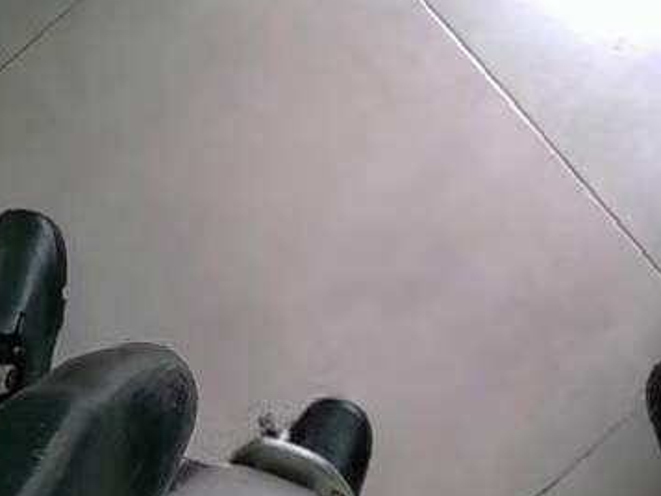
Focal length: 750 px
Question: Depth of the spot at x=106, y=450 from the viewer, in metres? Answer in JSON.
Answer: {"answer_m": 0.07}

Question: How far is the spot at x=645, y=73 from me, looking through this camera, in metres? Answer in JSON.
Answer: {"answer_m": 0.64}

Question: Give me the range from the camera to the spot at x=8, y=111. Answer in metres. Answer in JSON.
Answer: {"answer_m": 0.67}

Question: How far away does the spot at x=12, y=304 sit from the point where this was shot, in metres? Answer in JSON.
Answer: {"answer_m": 0.60}

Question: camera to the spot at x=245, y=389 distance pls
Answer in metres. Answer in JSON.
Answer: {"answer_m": 0.63}

